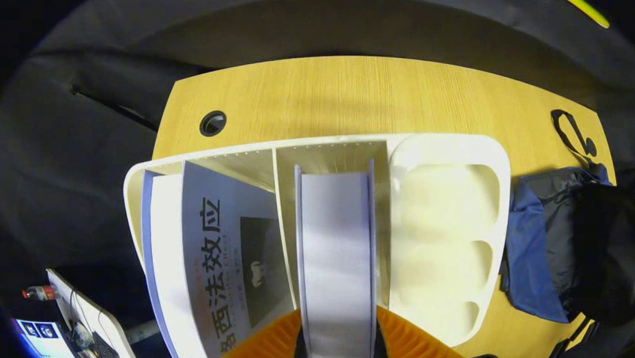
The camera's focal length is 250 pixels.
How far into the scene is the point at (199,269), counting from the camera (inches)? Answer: Estimated at 4.3 inches.
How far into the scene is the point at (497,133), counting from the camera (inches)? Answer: Estimated at 12.6 inches.
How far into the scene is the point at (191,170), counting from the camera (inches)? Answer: Estimated at 4.6 inches.
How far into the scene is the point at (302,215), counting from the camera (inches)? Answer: Estimated at 4.7 inches.
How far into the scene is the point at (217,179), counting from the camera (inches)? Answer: Estimated at 5.6 inches.
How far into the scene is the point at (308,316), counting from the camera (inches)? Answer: Estimated at 4.1 inches.
